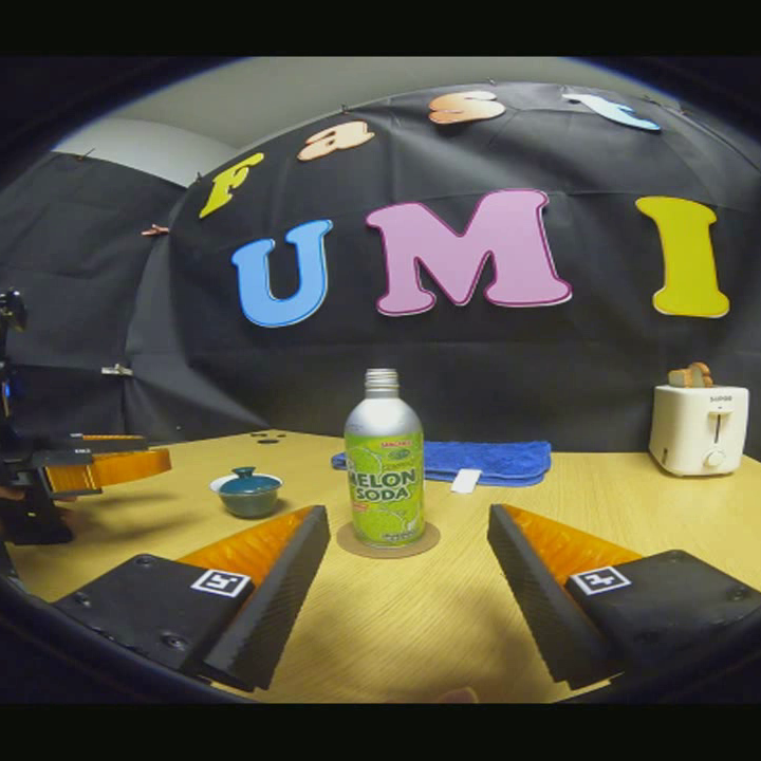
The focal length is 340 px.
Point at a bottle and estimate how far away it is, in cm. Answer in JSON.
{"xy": [384, 465], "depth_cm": 25.4}
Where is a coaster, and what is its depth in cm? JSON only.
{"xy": [391, 552], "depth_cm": 27.0}
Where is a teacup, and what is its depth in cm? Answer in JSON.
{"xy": [248, 493], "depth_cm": 32.4}
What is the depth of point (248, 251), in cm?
72.5
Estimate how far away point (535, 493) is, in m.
0.396
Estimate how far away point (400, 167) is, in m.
0.569
